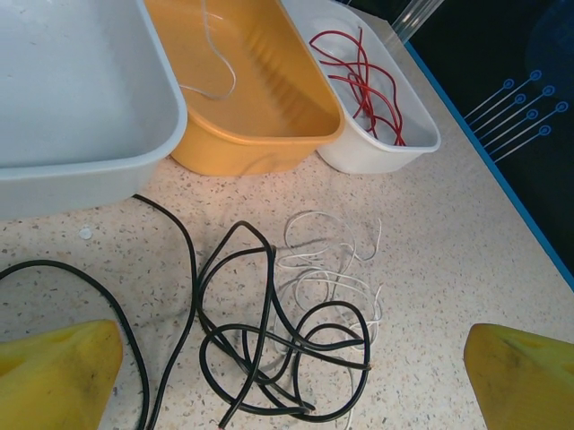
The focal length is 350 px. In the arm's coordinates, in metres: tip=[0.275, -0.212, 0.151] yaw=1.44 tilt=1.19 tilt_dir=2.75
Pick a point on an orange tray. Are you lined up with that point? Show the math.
Orange tray: at (282, 112)
Where the gripper would land if lowered straight down: (160, 406)
Error right in the picture ~ 0.061 m
Error up in the picture ~ 0.277 m
Picture right, in the arm's axes = (cos(yaw), sin(yaw)) = (cos(1.44), sin(1.44)) = (0.130, 0.991)
Picture up, in the arm's axes = (-sin(yaw), cos(yaw)) = (-0.991, 0.130)
Move = error right * picture right + error up * picture up = 0.061 * (0.130, 0.991) + 0.277 * (-0.991, 0.130) = (-0.267, 0.096) m
New position = tip + move = (0.275, -0.212) + (-0.267, 0.096) = (0.008, -0.116) m
Length of the move = sqrt((-0.267)**2 + 0.096**2) = 0.284 m
Lined up (within 0.02 m)? 0.284 >= 0.02, so no
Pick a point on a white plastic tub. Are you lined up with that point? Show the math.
White plastic tub: at (92, 105)
Where the gripper would land if lowered straight down: (160, 406)
Error right in the picture ~ -0.094 m
Error up in the picture ~ 0.188 m
Picture right, in the arm's axes = (cos(yaw), sin(yaw)) = (cos(1.44), sin(1.44)) = (0.130, 0.991)
Picture up, in the arm's axes = (-sin(yaw), cos(yaw)) = (-0.991, 0.130)
Move = error right * picture right + error up * picture up = -0.094 * (0.130, 0.991) + 0.188 * (-0.991, 0.130) = (-0.199, -0.069) m
New position = tip + move = (0.275, -0.212) + (-0.199, -0.069) = (0.076, -0.281) m
Length of the move = sqrt((-0.199)**2 + (-0.069)**2) = 0.211 m
Lined up (within 0.02 m)? 0.211 >= 0.02, so no
